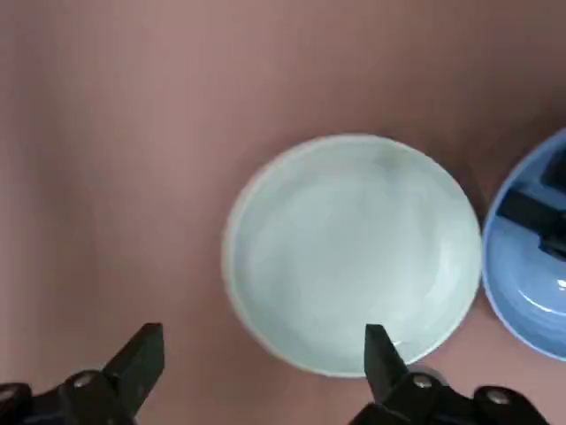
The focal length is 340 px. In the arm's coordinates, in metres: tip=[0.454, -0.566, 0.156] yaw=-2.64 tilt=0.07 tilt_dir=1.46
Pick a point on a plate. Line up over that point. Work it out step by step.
Plate: at (352, 232)
Where the gripper would land: (285, 243)
Offset right in the picture ≈ 0.058 m
Offset up in the picture ≈ 0.010 m
Picture right, in the arm's axes = (cos(yaw), sin(yaw)) = (cos(-2.64), sin(-2.64)) = (-0.877, -0.481)
Picture up, in the arm's axes = (-sin(yaw), cos(yaw)) = (0.481, -0.877)
Move = offset right × picture right + offset up × picture up = 0.058 × (-0.877, -0.481) + 0.010 × (0.481, -0.877) = (-0.046, -0.037) m
New position = tip + move = (0.454, -0.566) + (-0.046, -0.037) = (0.408, -0.603) m
Distance to move = √((-0.046)² + (-0.037)²) = 0.059 m
Lined up before the move (within 0.02 m)? 0.059 ≥ 0.02, so no
